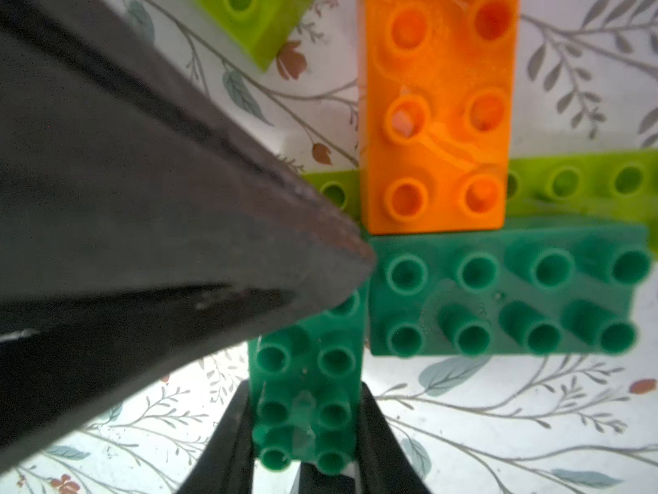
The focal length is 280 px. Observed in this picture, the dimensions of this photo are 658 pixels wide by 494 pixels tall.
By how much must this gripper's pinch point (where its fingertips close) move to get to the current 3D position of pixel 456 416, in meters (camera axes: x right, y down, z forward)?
(0.064, 0.021, 0.033)

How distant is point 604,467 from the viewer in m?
0.134

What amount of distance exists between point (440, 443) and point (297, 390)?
90 millimetres

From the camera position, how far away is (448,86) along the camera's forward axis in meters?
0.072

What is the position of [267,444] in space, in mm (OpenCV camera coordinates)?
(-18, 54, 80)

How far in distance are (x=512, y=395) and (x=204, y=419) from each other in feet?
0.456

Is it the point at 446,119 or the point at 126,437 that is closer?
the point at 446,119

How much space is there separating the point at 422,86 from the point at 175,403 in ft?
0.511

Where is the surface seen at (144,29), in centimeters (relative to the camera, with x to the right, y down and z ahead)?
(-6.6, -7.3, 9.1)

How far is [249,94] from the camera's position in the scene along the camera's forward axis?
97 millimetres

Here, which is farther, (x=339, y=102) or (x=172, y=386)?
(x=172, y=386)

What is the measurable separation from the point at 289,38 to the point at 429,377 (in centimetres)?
13.6

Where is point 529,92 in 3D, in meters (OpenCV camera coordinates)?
(0.067, -0.049, 0.099)

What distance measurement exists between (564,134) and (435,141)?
61 mm

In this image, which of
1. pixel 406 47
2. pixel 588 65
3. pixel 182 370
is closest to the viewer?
pixel 406 47

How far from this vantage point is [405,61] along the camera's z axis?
7.1cm

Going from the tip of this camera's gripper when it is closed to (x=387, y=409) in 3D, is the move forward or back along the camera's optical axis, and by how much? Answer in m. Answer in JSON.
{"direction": "forward", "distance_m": 0.032}

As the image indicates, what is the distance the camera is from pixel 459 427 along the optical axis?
130 mm

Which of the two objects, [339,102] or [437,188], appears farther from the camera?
[339,102]

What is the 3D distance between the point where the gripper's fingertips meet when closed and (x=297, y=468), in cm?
6.2

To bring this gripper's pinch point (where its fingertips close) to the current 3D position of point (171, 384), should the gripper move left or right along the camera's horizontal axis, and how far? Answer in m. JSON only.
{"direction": "left", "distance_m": 0.066}

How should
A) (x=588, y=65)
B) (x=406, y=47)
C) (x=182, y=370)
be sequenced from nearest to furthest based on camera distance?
1. (x=406, y=47)
2. (x=588, y=65)
3. (x=182, y=370)

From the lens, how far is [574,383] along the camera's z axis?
0.409 ft

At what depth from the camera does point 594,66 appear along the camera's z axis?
0.321ft

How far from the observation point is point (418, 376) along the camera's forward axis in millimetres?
124

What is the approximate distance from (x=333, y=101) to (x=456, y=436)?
14.3 cm

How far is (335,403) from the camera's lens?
79 mm
